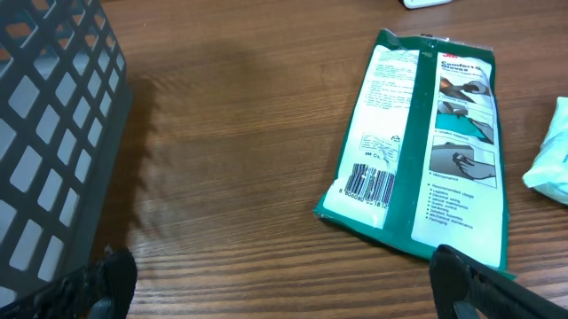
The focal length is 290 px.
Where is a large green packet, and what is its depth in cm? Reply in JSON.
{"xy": [414, 194], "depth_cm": 22.7}
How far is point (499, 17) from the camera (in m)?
0.398
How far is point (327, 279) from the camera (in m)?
0.209
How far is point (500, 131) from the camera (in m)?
0.266
